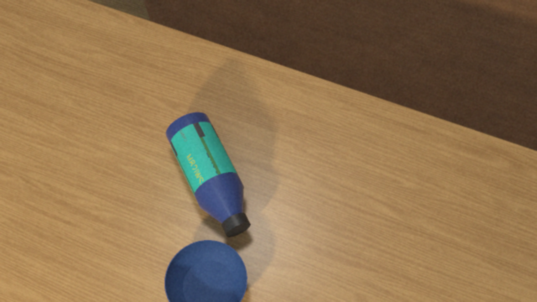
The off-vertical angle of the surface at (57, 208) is 90 deg.
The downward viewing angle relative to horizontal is 64 deg.
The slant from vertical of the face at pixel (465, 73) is 0 deg.
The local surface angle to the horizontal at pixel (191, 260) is 47 deg.
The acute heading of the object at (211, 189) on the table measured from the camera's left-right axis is 64 deg.
